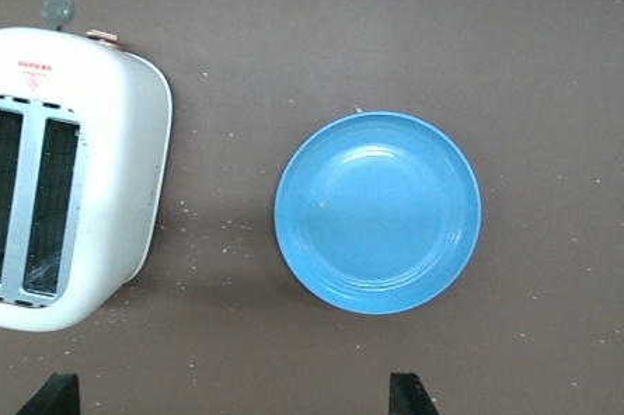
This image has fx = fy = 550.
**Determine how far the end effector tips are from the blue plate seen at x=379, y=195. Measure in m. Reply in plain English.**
Right now, the blue plate seen at x=379, y=195 is 0.395 m from the gripper tips.

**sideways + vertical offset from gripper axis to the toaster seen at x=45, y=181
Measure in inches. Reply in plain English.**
To center the toaster seen at x=45, y=181 on the tool axis, the gripper moves 6.2 in to the left and 1.6 in up.

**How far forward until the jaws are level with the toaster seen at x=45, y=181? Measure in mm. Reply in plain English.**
The forward offset of the toaster seen at x=45, y=181 from the gripper's fingertips along the gripper's axis is 242 mm.

